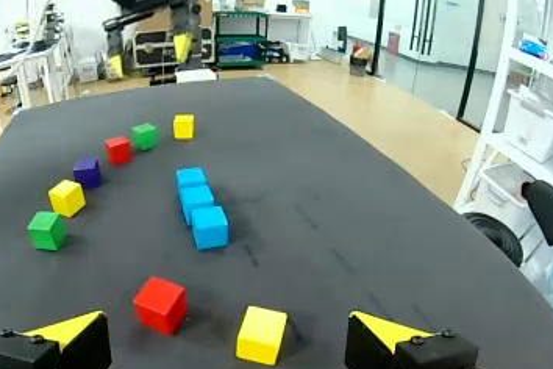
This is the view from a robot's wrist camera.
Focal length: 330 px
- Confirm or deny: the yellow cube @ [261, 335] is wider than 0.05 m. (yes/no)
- no
